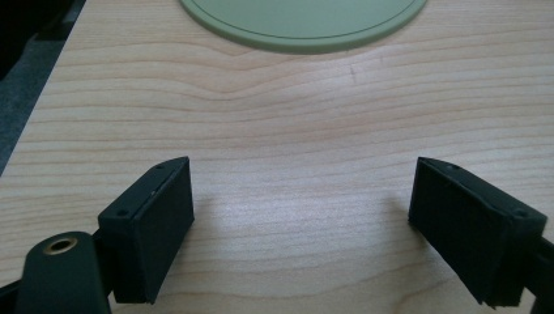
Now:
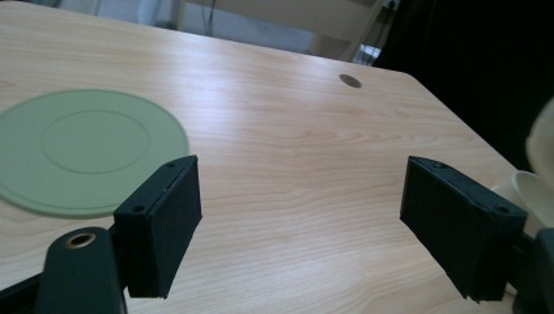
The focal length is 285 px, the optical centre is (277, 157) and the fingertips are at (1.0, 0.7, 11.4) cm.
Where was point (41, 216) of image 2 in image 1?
[252, 49]
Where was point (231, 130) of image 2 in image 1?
out of view
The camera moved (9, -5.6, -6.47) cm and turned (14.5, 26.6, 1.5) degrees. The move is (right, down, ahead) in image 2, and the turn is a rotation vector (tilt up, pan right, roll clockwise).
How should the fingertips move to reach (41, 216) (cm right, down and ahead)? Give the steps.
In image 1: (252, 49)
Lens distortion: small
With the camera's turn undone = (252, 49) rotated by (-14.5, -26.6, -1.5) degrees = (106, 119)
Shift in y = 119 − 216 = -97 px
Pixels from centre = 119 − 157 = -38 px
Depth = (focal length × move down − pixels from centre × move ahead) / shift = (285 × (-5.6) − (-38) × (-6.47)) / (-97) = (-1596 − 245.86) / (-97) = -1841.86 / (-97) = 19.0 cm
Right of the camera ≈ -15.9 cm
Down from the camera ≈ 4.0 cm
From the fingertips = (right, down, depth) − fingertips = (-15.9, 4.0, 19.0) − (1.0, 0.7, 11.4) = (-16.9, 3.3, 7.6) cm
Between the fingers? no
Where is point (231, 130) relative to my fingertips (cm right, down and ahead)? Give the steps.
In image 1: out of view, so can't triangulate
Estimated depth ≈ 33.5 cm
Right of the camera = (x − centre x) × depth / focal length = (231 − 277) × 33.5 / 285 = -5.4 cm
Down from the camera = (y − centre y) × depth / focal length = (130 − 157) × 33.5 / 285 = -3.2 cm
From the fingertips = (right, down, depth) − fingertips = (-5.4, -3.2, 33.5) − (1.0, 0.7, 11.4) = (-6.4, -3.9, 22.1) cm
Between the fingers? no
